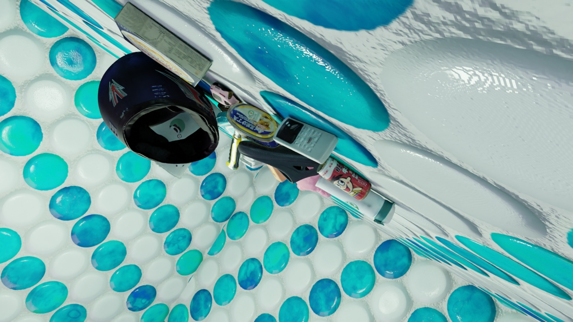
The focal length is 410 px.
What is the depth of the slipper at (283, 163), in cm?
106.1
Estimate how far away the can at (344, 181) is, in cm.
102.3
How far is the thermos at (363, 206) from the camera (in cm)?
113.0
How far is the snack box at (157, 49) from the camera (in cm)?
82.7
